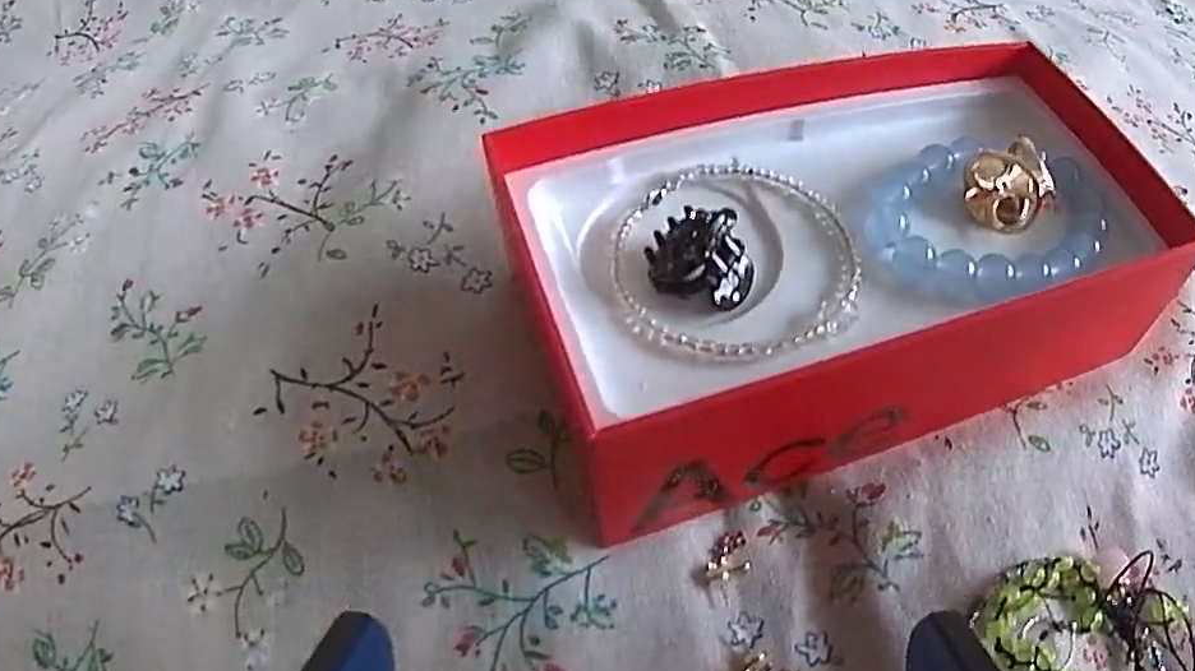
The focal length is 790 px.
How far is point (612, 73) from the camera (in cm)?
27.3
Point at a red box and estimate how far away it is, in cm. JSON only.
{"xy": [716, 449], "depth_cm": 16.3}
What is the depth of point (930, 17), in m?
0.307
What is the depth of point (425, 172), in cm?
24.0
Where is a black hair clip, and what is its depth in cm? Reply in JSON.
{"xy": [695, 259], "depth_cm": 18.1}
